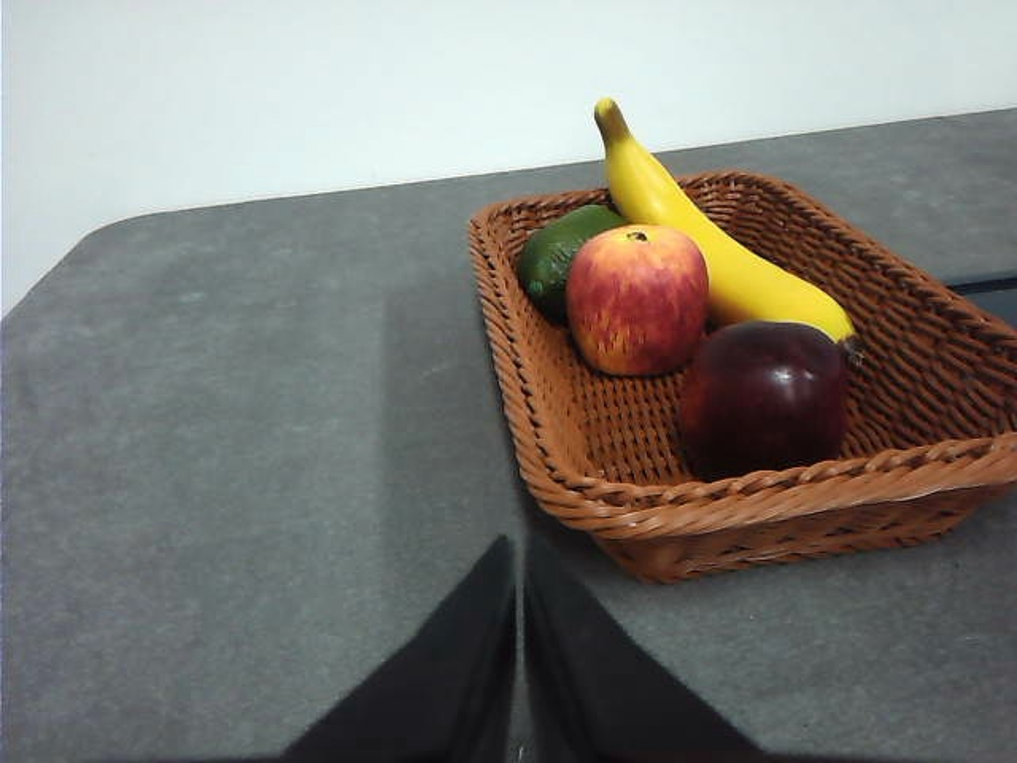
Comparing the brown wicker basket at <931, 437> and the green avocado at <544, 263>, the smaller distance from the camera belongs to the brown wicker basket.
